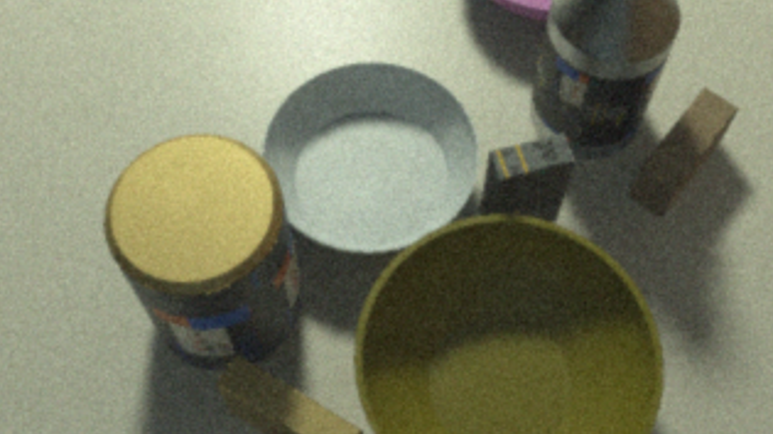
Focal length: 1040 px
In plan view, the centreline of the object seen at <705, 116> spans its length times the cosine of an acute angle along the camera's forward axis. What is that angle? 41 deg
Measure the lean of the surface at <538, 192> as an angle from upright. 0 deg
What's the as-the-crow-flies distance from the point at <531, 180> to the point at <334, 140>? 121 millimetres
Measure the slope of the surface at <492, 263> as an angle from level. 50 deg
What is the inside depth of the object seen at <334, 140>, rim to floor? 27 millimetres
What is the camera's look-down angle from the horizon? 65 deg
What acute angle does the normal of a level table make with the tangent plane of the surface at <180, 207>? 90 deg
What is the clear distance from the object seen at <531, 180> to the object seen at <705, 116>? 42 millimetres
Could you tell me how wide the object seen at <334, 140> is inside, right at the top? 109 millimetres
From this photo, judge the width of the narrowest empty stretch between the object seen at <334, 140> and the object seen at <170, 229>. 5 millimetres
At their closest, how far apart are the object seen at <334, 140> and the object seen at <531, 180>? 4 millimetres
